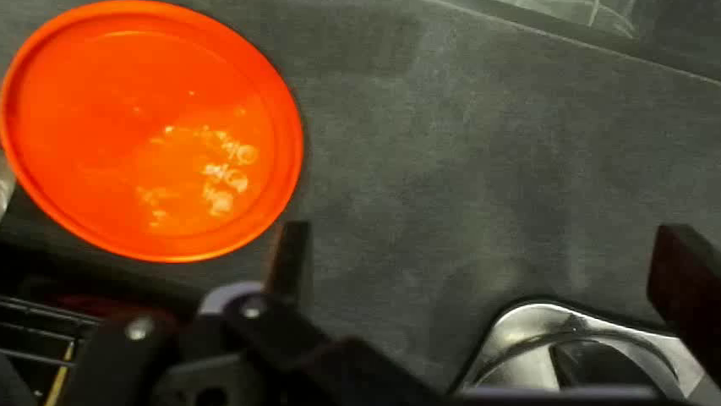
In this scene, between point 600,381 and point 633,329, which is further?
point 633,329

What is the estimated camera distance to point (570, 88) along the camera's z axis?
328mm

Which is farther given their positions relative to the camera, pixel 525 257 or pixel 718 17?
pixel 718 17

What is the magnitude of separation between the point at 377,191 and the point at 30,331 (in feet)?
0.682

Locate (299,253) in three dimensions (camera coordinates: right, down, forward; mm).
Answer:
(-13, 11, 137)

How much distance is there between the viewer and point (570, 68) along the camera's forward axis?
1.055 ft

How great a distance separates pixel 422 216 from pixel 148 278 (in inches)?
6.92

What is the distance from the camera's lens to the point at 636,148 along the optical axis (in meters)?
0.350

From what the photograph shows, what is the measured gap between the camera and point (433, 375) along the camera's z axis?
0.454 meters

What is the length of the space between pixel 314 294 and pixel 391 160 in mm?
111

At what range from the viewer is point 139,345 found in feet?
0.335

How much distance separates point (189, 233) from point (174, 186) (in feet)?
0.104

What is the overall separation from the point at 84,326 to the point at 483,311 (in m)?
0.247

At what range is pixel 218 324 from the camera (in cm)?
11.6

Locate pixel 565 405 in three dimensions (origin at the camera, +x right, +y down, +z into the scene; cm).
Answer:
(3.1, 3.0, 9.3)

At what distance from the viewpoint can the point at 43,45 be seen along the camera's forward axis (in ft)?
1.002

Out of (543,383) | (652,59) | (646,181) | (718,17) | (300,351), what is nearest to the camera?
(300,351)

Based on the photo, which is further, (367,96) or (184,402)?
(367,96)

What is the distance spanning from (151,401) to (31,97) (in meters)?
0.276

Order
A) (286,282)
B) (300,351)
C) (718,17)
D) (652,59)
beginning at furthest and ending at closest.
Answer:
(718,17)
(652,59)
(286,282)
(300,351)

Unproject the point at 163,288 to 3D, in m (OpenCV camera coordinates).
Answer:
(-0.125, 0.054, 0.398)

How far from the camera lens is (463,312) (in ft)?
1.371

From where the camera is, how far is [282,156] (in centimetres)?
34.3
